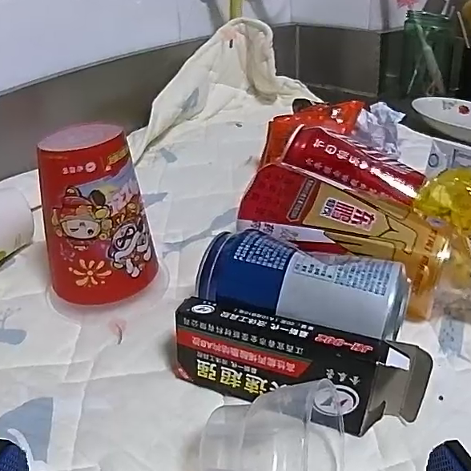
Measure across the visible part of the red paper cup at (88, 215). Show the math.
Actual span: about 6.5 cm
Opposite edges: (43, 225), (143, 205)
Span in pixels = sqrt((143 - 43)^2 + (225 - 205)^2) = 102 px
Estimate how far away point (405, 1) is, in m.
0.728
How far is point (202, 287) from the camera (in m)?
0.275
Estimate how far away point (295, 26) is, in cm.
82.1
